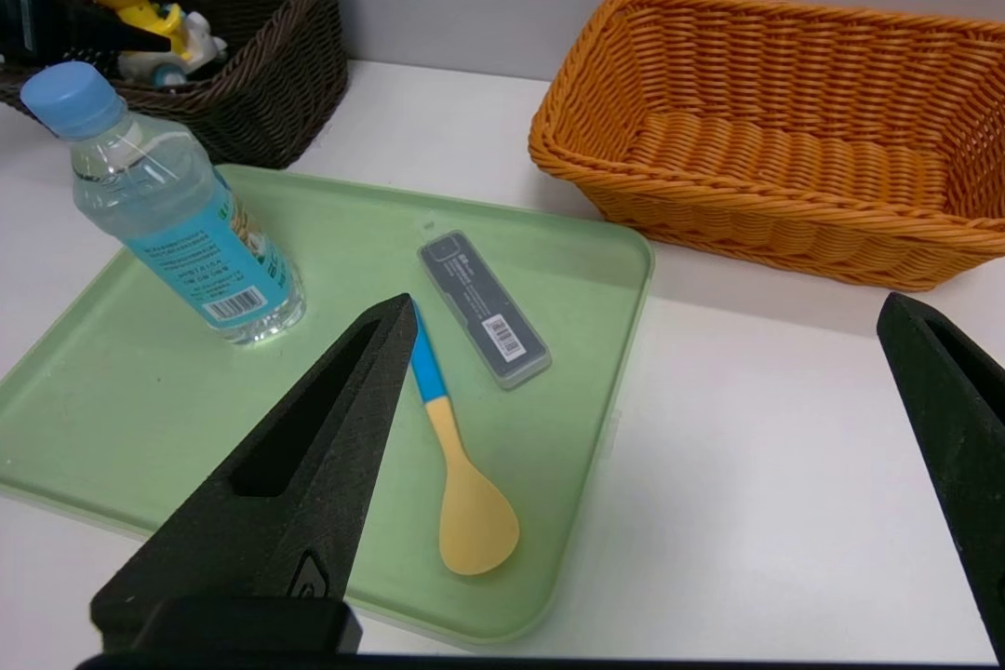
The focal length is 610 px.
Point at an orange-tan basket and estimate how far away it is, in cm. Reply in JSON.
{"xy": [834, 142], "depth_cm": 44.5}
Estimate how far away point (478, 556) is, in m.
0.300
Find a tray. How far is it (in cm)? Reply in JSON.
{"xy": [130, 398], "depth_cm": 37.8}
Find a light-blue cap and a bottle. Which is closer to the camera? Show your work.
Light-blue cap: pixel (73, 100), depth ≈ 26.2 cm
Bottle: pixel (155, 196), depth ≈ 29.7 cm
Comparison: 26.2 < 29.7
Closer: light-blue cap
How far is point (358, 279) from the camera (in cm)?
41.6
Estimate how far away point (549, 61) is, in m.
0.514
